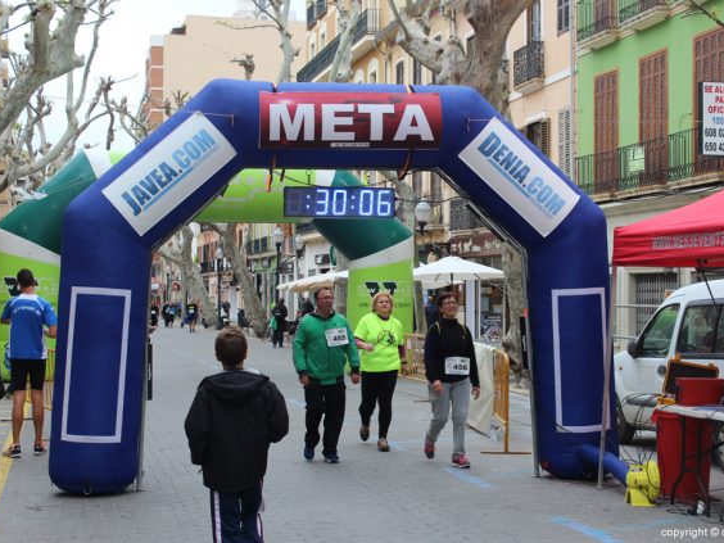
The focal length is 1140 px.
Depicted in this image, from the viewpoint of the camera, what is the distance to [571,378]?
10.6 m

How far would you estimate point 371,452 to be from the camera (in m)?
12.6

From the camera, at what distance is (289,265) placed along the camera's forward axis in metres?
62.8

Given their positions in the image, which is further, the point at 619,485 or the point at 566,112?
the point at 566,112

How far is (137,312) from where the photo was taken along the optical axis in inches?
396

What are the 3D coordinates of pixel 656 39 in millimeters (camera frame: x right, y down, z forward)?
(6517, -5140, 25170)

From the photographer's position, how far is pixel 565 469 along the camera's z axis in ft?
34.6

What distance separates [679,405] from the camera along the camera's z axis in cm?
922

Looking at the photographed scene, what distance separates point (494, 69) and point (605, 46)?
9310mm

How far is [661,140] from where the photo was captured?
24.4 meters

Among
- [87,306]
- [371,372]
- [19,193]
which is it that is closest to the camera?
[87,306]

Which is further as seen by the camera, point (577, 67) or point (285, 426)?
point (577, 67)

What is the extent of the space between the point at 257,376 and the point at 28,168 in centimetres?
2557

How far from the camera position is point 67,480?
32.2 ft

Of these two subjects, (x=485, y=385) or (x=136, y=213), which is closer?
(x=136, y=213)

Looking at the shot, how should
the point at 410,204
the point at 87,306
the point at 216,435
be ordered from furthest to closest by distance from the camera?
1. the point at 410,204
2. the point at 87,306
3. the point at 216,435

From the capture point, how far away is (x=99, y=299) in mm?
9875

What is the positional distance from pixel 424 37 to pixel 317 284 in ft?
59.1

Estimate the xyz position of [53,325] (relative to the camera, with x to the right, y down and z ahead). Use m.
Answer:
(-3.22, 0.56, 11.93)

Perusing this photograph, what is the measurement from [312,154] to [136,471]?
326 cm

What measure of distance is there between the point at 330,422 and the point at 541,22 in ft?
72.5

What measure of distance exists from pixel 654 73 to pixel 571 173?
14.4 feet

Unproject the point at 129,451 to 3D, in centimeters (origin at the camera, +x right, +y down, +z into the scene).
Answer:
(-204, 157, 999)
